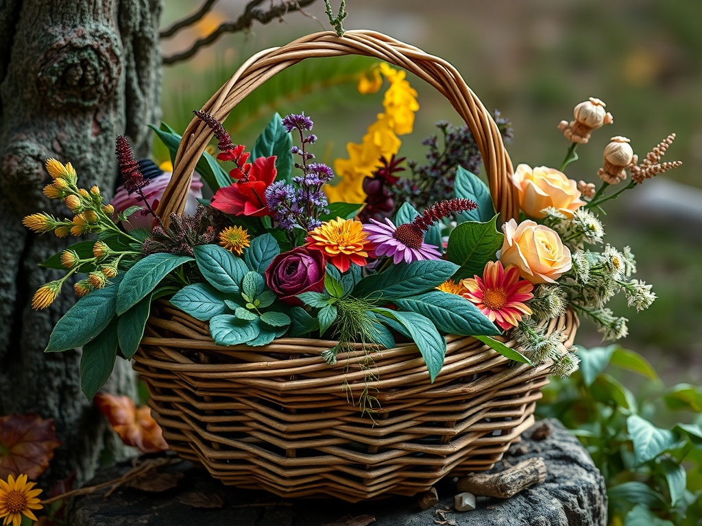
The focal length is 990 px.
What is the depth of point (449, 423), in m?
0.797
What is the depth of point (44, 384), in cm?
99.6
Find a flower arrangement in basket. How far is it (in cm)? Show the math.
Position in the image: (344, 286)
Edge pixels: (34, 305), (634, 261)
Apparent size = sqrt((634 - 34)^2 + (305 - 261)^2) = 602 px
Physical size ≈ 48.6 cm
Distance from the camera = focal length * physical size / apparent size = 990 * 48.6 / 602 = 79.9 cm
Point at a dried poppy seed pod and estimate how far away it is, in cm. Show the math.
Position in the image: (585, 120)
Edge pixels: (565, 136), (605, 105)
Apparent size = sqrt((605 - 565)^2 + (136 - 105)^2) = 51 px
Physical size ≈ 4.4 cm
Distance from the camera = focal length * physical size / apparent size = 990 * 4.4 / 51 = 85.4 cm
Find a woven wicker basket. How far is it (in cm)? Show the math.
Position in the image: (310, 396)
Edge pixels: (327, 494), (355, 31)
Apparent size = sqrt((355 - 327)^2 + (494 - 31)^2) = 464 px
Physical size ≈ 36.8 cm
Distance from the camera = focal length * physical size / apparent size = 990 * 36.8 / 464 = 78.5 cm
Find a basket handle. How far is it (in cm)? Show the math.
Position in the image: (342, 48)
Edge pixels: (204, 107), (482, 107)
Apparent size = 482 - 204 = 278 px
Physical size ≈ 23.3 cm
Distance from the camera = focal length * physical size / apparent size = 990 * 23.3 / 278 = 83.0 cm
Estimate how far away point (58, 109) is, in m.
0.944
